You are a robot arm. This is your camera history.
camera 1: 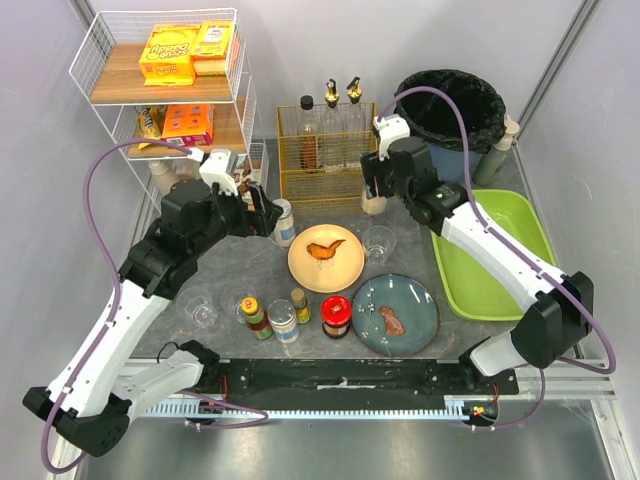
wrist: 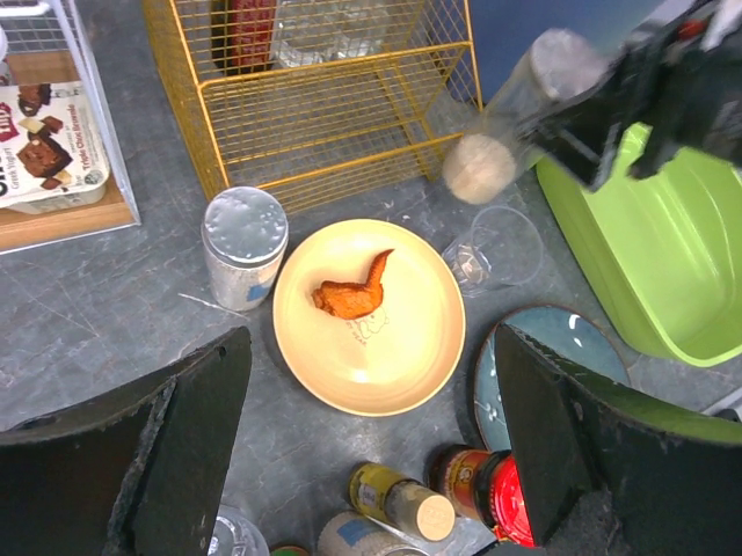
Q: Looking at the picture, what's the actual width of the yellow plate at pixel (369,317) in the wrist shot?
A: Close to 0.199 metres.
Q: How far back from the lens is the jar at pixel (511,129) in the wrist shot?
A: Its depth is about 0.341 metres.
